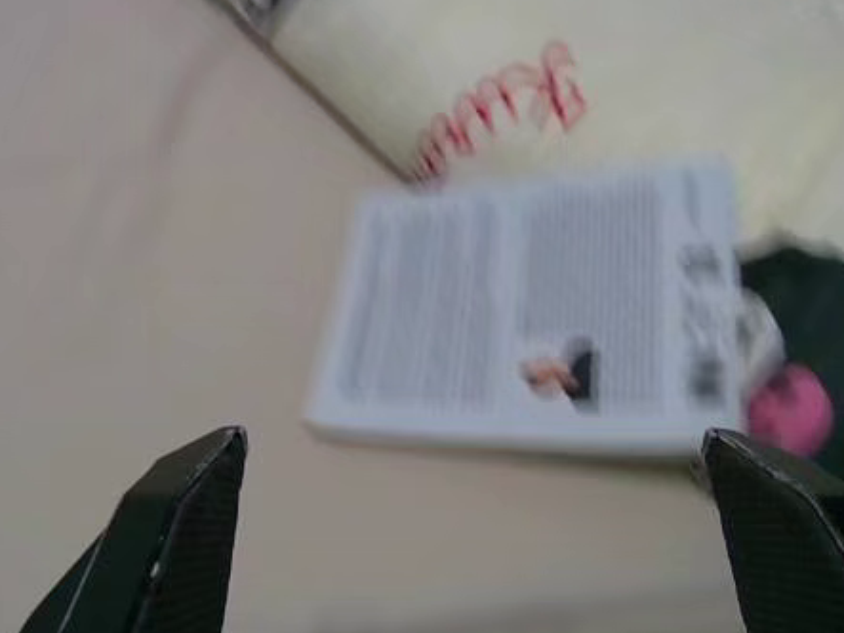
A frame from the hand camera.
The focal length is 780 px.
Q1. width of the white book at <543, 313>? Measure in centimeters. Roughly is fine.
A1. 20 cm.

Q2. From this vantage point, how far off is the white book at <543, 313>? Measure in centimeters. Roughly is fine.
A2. 38 cm.

